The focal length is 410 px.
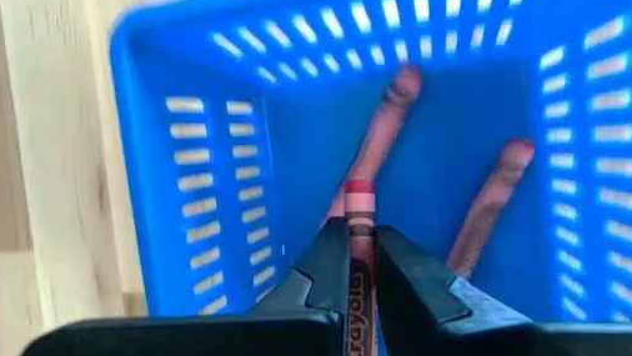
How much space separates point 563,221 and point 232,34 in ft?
0.339

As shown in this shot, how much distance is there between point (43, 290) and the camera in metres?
0.185

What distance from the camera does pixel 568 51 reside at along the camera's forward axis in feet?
0.317

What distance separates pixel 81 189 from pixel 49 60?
5.6 centimetres

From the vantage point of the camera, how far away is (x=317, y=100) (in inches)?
5.39

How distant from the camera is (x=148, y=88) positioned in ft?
0.321

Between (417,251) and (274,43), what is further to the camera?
(274,43)

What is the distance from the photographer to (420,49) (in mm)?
115

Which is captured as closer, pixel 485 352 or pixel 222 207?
pixel 485 352

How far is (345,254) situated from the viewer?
8.4 cm

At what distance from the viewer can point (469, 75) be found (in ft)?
0.398

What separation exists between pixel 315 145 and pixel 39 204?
0.130 m

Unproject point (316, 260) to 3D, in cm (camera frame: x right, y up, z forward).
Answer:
(0.0, -1.6, 8.0)

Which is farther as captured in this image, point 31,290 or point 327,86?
point 31,290

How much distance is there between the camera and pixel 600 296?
9.7 cm

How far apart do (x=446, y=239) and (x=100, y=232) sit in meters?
0.140

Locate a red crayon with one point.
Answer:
(356,272)

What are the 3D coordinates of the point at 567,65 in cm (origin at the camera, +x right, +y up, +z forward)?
(6.3, 2.8, 9.8)
